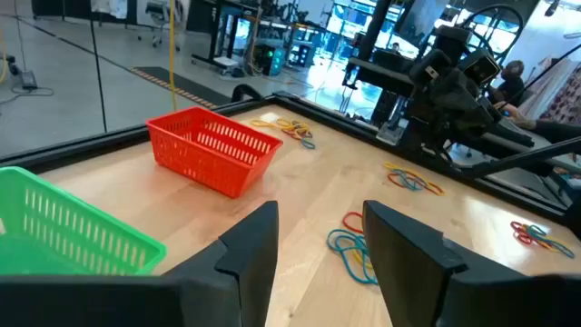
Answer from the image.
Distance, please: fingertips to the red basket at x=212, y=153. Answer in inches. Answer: roughly 10.0 in
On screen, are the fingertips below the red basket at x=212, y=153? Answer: Yes.
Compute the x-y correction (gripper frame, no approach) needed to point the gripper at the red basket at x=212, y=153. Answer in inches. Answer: Aligning the claw with the red basket at x=212, y=153 in gripper coordinates takes 4.1 in left and 1.8 in down.
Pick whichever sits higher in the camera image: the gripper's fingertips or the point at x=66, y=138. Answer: The point at x=66, y=138 is higher in the camera image.
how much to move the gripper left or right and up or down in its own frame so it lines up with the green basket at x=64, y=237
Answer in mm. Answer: Move the gripper 184 mm left and 71 mm down.
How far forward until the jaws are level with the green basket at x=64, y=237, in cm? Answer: 9.2 cm or so.
